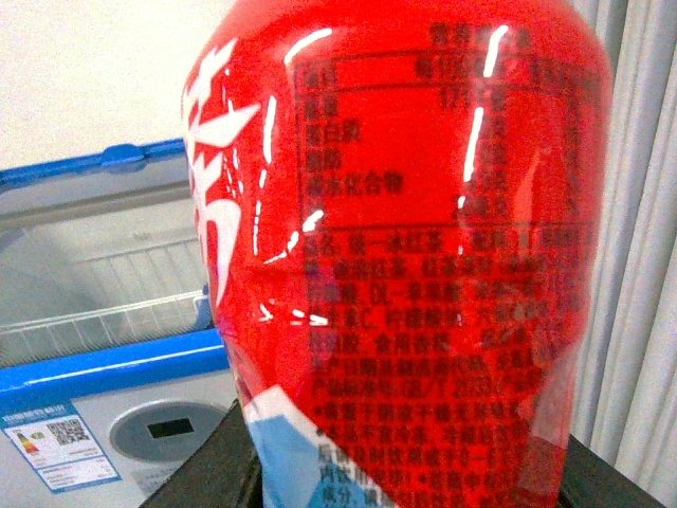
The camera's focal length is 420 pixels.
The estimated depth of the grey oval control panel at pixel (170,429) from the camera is 39.7 centimetres.
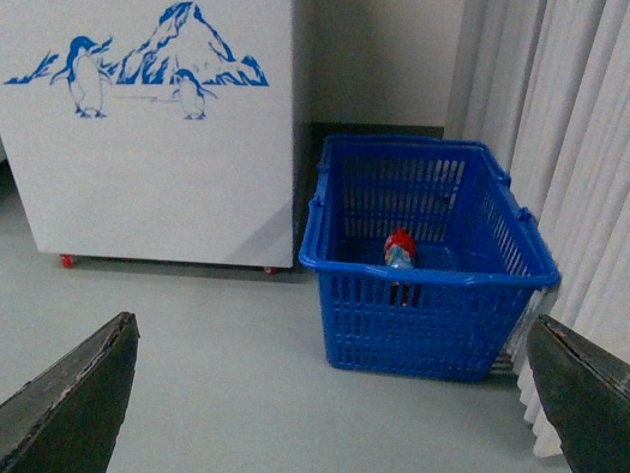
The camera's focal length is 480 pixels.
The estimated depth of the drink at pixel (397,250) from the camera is 95.6 centimetres.
